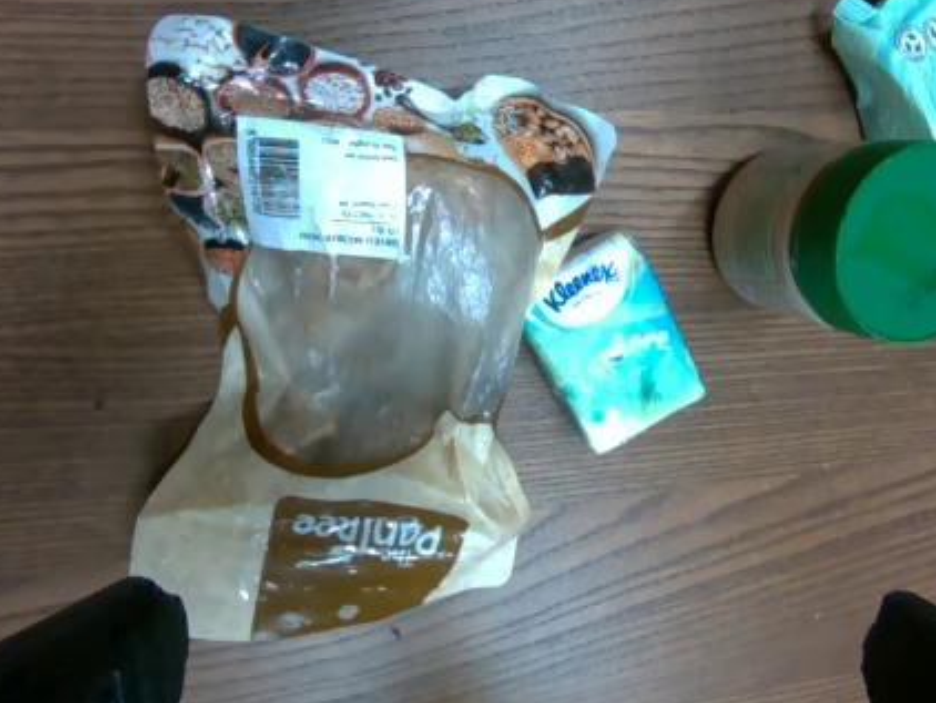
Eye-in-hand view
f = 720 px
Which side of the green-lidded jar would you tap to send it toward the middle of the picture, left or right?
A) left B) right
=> B) right
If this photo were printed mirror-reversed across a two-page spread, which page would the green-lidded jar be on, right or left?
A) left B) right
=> A) left
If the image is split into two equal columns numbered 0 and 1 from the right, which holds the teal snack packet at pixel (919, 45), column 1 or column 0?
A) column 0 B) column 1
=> A) column 0
